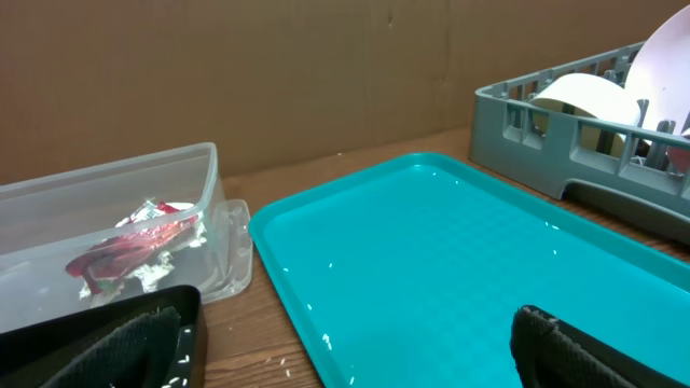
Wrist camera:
farther from viewpoint the surface at x=116, y=177 vs the cardboard wall seen at x=270, y=74 = the cardboard wall seen at x=270, y=74
nearer the camera, the surface at x=204, y=101 or the surface at x=19, y=317 = the surface at x=19, y=317
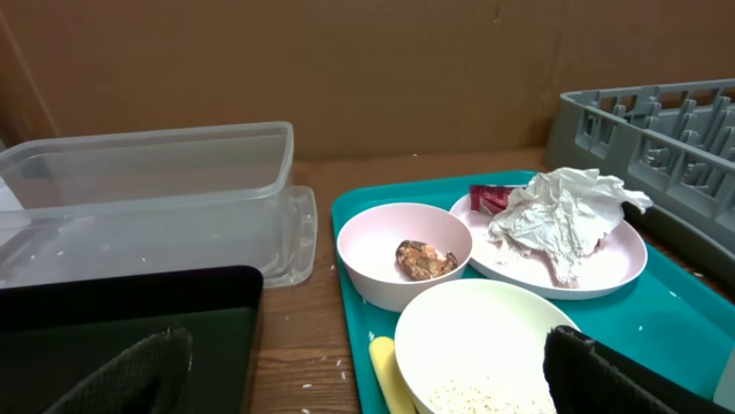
farther from viewpoint the red wrapper seen at x=492, y=198 vs the white plate seen at x=621, y=259 = the red wrapper
nearer the camera, the surface at x=101, y=222 or the surface at x=496, y=228 = the surface at x=101, y=222
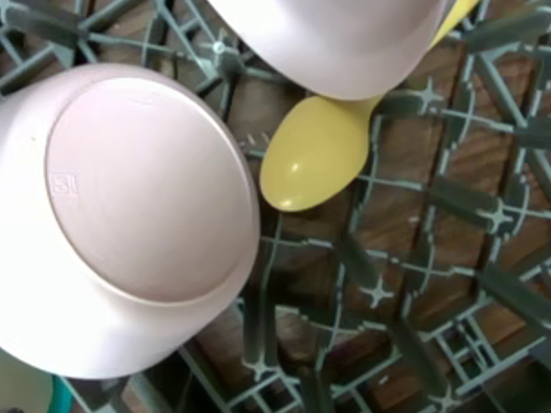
farther from viewpoint the surface at x=225, y=223 vs the surface at x=401, y=372 = the surface at x=401, y=372
nearer the camera, the surface at x=385, y=124 or the surface at x=162, y=354 = the surface at x=162, y=354
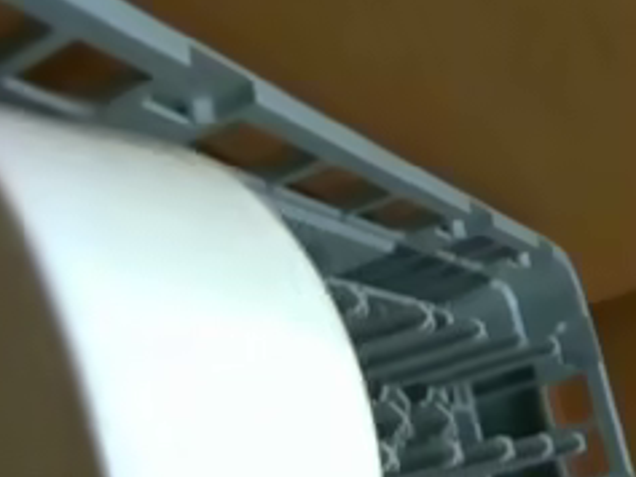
farther from viewpoint the grey dishwasher rack seen at x=481, y=247 vs the surface at x=334, y=4 = the grey dishwasher rack seen at x=481, y=247
nearer the camera, the surface at x=484, y=156 or the surface at x=216, y=103 = the surface at x=216, y=103
